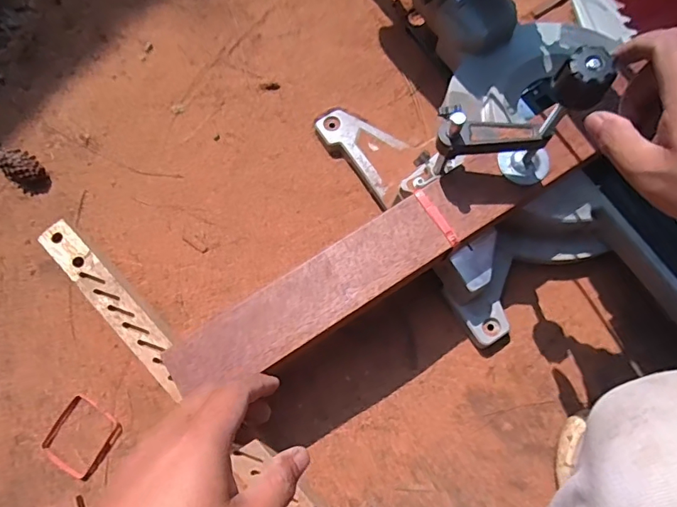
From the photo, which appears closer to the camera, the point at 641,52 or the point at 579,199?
the point at 641,52

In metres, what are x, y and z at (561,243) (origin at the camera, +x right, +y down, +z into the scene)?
(0.257, -0.012, 0.562)

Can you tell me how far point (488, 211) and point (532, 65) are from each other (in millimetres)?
213

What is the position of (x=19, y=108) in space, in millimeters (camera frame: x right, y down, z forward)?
(-426, -194, 651)

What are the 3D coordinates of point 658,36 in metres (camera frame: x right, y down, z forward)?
(0.195, -0.132, 0.296)

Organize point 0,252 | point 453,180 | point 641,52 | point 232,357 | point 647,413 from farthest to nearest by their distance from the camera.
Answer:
point 0,252 → point 453,180 → point 232,357 → point 641,52 → point 647,413

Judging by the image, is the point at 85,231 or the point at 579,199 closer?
the point at 579,199

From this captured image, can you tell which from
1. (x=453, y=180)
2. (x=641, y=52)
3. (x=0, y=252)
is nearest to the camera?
(x=641, y=52)

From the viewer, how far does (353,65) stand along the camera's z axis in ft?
2.172

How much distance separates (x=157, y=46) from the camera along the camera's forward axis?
672 millimetres

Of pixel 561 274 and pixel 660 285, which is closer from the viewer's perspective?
pixel 660 285

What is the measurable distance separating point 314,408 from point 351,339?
0.089m

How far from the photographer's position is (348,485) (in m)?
0.536

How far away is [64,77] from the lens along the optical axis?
2.183ft

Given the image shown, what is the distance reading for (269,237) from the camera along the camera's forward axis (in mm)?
606

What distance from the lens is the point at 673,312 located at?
1.707 ft

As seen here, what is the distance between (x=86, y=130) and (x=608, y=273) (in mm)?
677

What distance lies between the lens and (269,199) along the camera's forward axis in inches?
24.44

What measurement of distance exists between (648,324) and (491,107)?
0.300 m

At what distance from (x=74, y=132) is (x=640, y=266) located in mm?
709

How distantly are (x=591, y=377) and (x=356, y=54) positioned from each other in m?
0.504

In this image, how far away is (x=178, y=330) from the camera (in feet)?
1.872

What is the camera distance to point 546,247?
1.845ft
